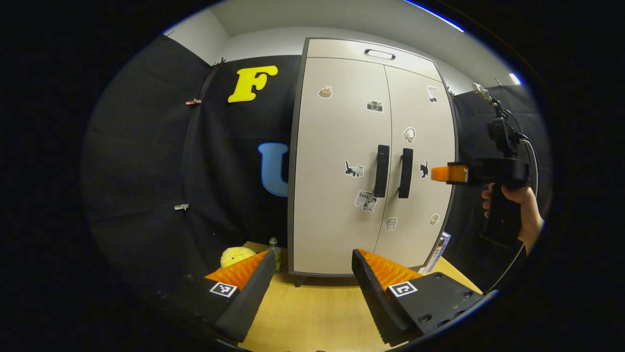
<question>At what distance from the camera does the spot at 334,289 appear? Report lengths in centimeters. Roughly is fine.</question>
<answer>49 centimetres</answer>
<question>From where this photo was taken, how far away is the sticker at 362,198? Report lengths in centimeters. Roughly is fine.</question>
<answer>41 centimetres</answer>
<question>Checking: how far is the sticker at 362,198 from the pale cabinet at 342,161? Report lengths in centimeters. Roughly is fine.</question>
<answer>13 centimetres</answer>
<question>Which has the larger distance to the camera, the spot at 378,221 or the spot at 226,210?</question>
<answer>The spot at 226,210</answer>
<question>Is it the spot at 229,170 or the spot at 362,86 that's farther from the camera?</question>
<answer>The spot at 229,170</answer>
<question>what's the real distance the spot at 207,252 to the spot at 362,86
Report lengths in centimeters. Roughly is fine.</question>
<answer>131 centimetres</answer>
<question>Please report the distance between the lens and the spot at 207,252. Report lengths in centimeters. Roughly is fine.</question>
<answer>79 centimetres</answer>
